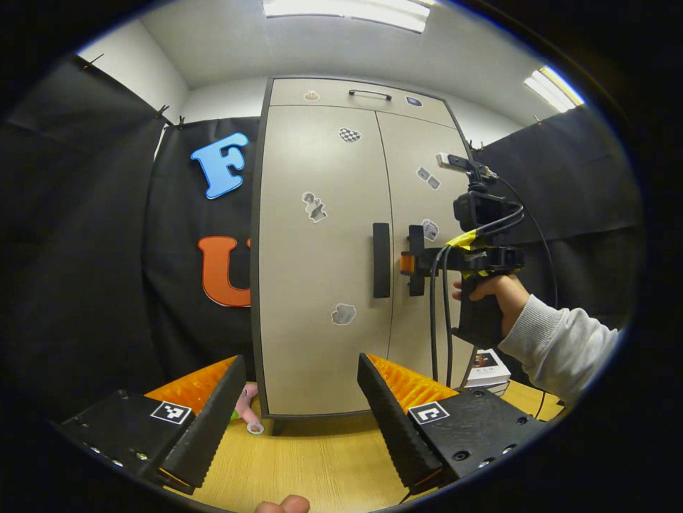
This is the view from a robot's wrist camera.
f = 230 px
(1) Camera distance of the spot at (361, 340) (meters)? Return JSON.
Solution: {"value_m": 0.407}
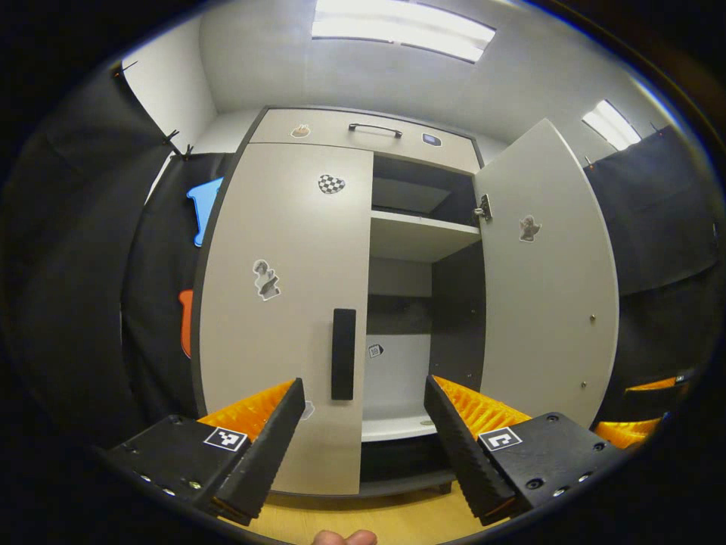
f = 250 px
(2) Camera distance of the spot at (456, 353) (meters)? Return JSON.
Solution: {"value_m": 0.496}
